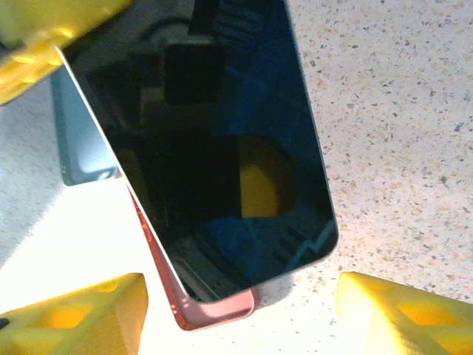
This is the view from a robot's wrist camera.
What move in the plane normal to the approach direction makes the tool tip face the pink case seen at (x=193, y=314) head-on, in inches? I'd say 1.5 in left and 5.1 in down.
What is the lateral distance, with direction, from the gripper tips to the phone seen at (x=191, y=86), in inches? Approximately 0.6 in left.
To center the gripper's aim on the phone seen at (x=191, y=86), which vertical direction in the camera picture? Direction: up.
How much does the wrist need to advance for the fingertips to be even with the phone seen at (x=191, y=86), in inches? Roughly 1.0 in ahead of the tips.
